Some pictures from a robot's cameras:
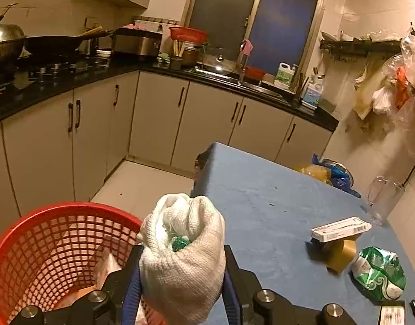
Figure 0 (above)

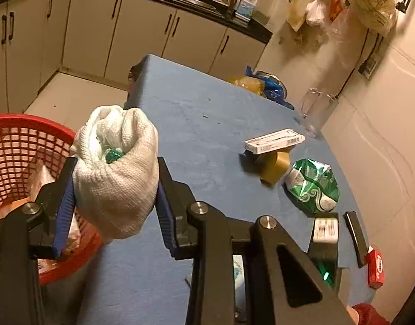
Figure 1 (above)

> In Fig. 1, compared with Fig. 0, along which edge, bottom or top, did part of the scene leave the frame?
Top
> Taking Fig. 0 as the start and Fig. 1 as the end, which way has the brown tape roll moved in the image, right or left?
Left
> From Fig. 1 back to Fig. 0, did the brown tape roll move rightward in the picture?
Yes
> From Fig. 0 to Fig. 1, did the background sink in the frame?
No
